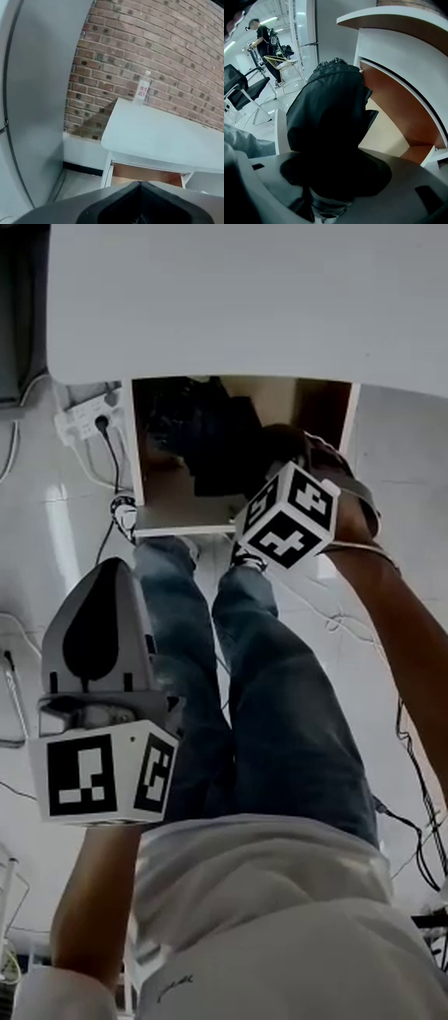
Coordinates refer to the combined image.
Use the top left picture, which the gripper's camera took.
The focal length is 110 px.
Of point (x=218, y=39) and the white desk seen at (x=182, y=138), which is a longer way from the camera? point (x=218, y=39)
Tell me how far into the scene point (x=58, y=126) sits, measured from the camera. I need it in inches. ~29.4 inches
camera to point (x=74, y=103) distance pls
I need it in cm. ~83.8 centimetres
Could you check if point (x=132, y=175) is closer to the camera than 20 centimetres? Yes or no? no
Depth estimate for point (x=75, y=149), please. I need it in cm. ~92.6 centimetres
